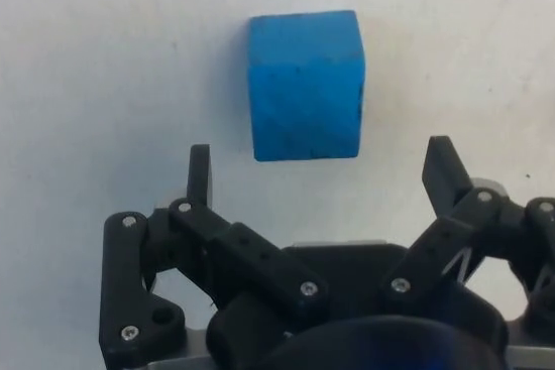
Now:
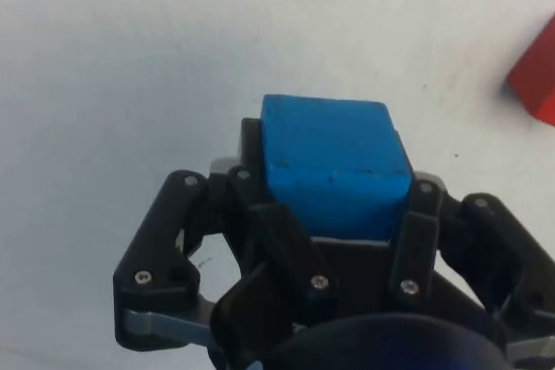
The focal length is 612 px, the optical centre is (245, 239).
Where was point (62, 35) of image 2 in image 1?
[32, 43]
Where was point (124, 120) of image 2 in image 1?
[115, 143]
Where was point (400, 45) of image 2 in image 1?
[458, 40]
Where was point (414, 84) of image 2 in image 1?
[476, 88]
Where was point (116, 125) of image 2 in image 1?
[106, 149]
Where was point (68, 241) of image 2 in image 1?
[58, 283]
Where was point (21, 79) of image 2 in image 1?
out of view
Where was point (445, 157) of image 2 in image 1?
[514, 177]
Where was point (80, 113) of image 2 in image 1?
[61, 136]
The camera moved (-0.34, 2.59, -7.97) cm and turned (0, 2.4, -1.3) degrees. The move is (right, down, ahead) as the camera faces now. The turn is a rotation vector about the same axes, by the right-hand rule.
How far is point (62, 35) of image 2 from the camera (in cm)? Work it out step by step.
Same point in image 1: (32, 43)
Lens distortion: small
Without the rotation = (32, 43) rotated by (0, -2.4, 1.3) degrees = (7, 35)
Parallax in x = 7 - 62 = -55 px
Pixels from centre = 7 - 245 = -238 px
Depth = (focal length * move right - pixels from centre * move ahead) / parallax = (612 * (-0.34) - (-238) * (-7.97)) / (-55) = (-208.08 - 1896.86) / (-55) = -2104.94 / (-55) = 38.3 cm
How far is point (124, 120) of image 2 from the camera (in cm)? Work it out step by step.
Same point in image 1: (115, 143)
Lens distortion: small
Without the rotation = (115, 143) rotated by (0, -2.4, 1.3) degrees = (90, 139)
Parallax in x = 90 - 124 = -34 px
Pixels from centre = 90 - 245 = -155 px
Depth = (focal length * move right - pixels from centre * move ahead) / parallax = (612 * (-0.34) - (-155) * (-7.97)) / (-34) = (-208.08 - 1235.35) / (-34) = -1443.43 / (-34) = 42.5 cm
